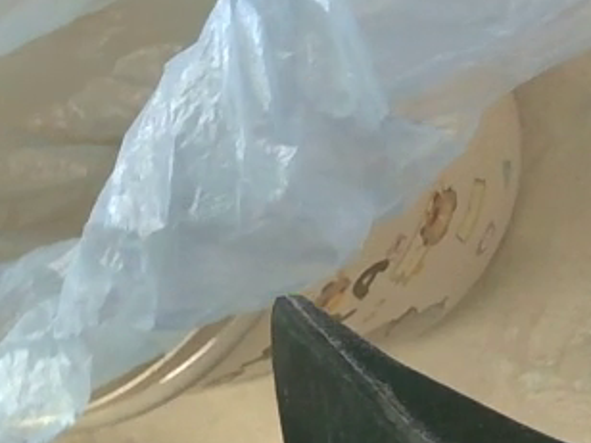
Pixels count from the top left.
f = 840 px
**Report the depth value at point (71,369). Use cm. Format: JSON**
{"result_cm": 21.5}

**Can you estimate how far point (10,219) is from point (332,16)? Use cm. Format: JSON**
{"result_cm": 20.5}

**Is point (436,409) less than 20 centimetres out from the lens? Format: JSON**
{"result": true}

